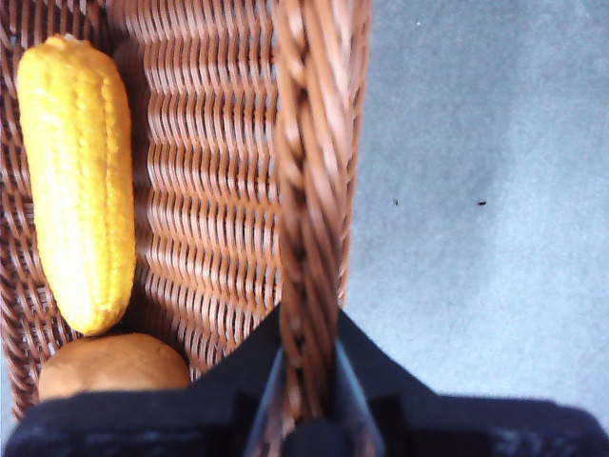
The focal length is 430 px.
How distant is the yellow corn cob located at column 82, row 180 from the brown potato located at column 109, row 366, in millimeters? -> I get 83 millimetres.
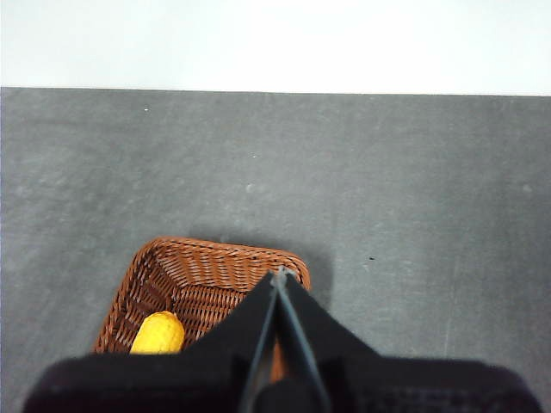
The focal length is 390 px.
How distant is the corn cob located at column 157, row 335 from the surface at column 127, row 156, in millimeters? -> I get 313 millimetres.
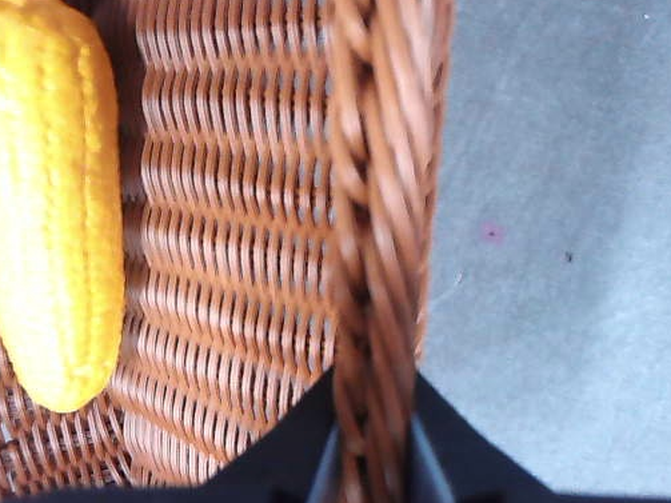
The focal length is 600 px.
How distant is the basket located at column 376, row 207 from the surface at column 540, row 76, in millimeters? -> I get 217 millimetres.
